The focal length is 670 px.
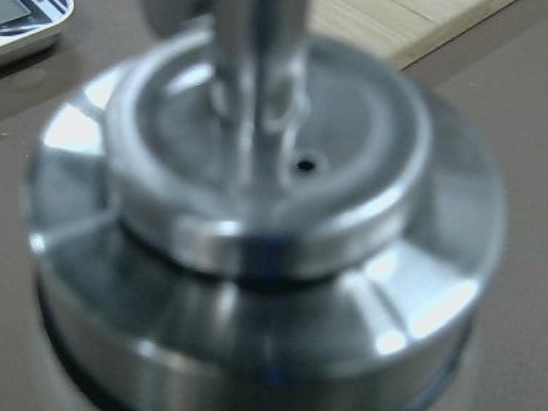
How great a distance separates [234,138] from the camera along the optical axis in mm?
85

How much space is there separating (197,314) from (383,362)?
2.3 centimetres

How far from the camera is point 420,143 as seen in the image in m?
0.087

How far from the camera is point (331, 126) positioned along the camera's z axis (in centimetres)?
8.7

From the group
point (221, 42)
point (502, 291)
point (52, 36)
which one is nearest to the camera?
point (221, 42)

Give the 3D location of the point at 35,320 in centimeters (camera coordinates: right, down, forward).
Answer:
(-9.0, 4.3, 24.4)

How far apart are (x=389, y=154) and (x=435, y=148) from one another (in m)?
0.013

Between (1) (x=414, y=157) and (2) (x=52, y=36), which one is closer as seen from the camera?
(1) (x=414, y=157)

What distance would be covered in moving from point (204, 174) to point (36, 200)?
0.96 inches

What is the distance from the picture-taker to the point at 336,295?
83 millimetres

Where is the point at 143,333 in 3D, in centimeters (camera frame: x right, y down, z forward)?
(-1.6, 1.6, 8.1)

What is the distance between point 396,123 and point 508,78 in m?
0.289

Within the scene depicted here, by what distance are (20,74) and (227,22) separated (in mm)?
298

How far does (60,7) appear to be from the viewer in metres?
0.346

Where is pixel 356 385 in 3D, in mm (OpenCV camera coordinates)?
(10, 22, 81)

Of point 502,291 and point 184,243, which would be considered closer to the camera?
point 184,243

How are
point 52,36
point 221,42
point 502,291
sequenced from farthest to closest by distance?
point 52,36 → point 502,291 → point 221,42

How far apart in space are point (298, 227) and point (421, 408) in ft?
0.109

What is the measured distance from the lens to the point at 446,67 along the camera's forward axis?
1.173 ft

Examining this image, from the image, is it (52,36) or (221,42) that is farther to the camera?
(52,36)

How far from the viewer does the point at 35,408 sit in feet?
0.725

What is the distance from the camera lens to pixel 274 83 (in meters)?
0.081

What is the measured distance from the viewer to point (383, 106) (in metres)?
0.089
